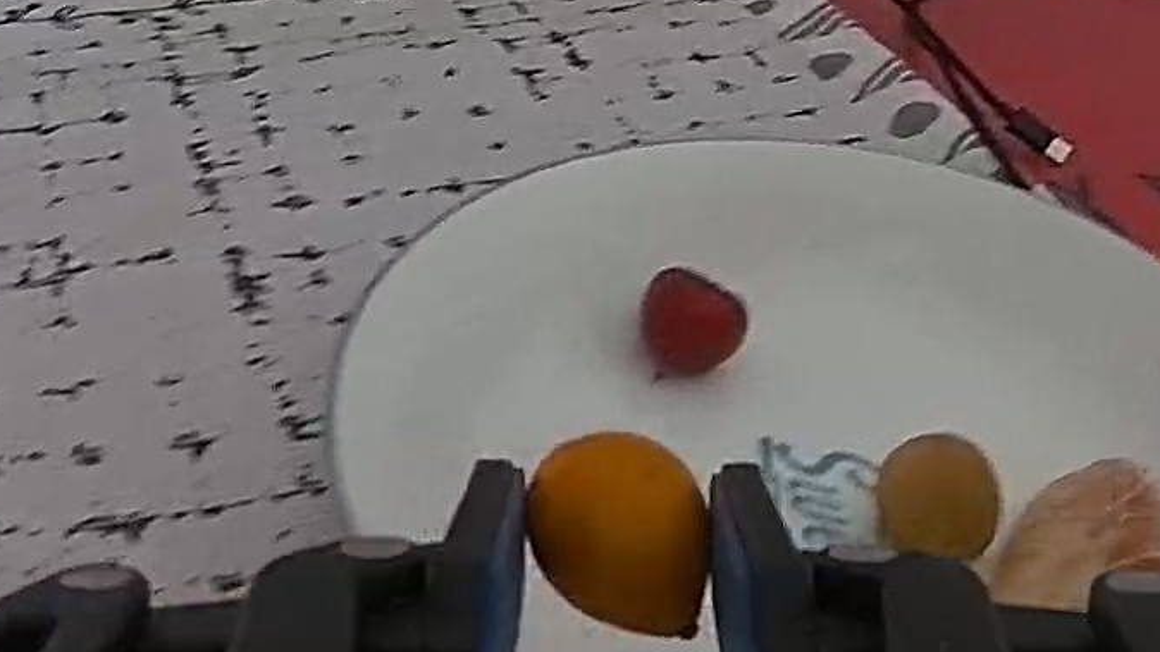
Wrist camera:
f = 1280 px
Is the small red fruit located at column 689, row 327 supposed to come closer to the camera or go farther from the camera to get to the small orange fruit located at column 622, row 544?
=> closer
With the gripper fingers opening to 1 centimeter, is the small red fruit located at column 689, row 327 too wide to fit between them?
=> yes
